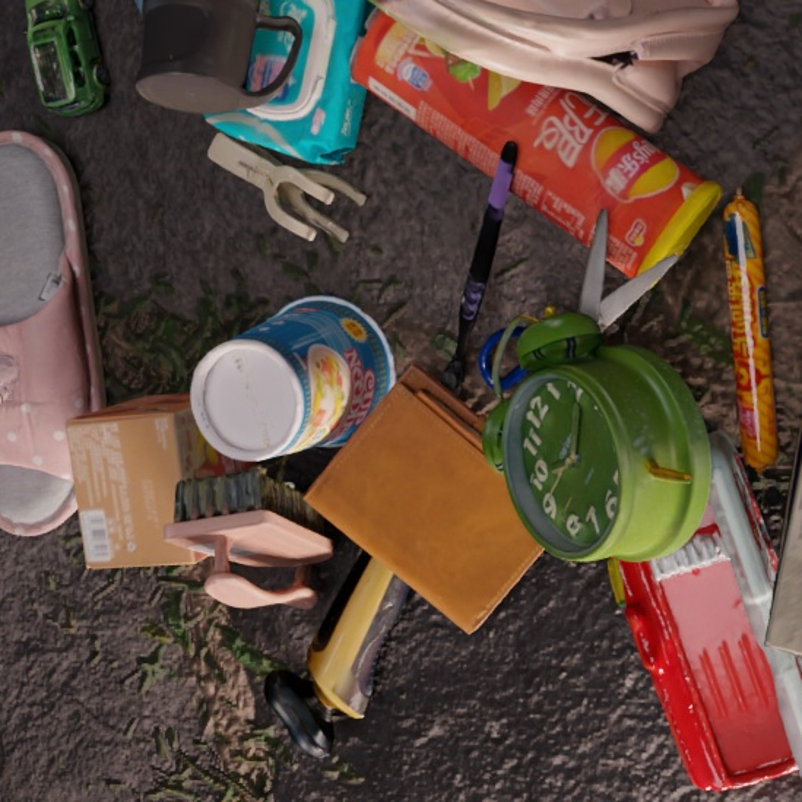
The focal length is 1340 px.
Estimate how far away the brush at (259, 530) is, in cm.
79.8
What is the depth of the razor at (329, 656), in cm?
83.6
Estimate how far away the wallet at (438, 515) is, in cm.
79.4
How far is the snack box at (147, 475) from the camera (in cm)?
84.1
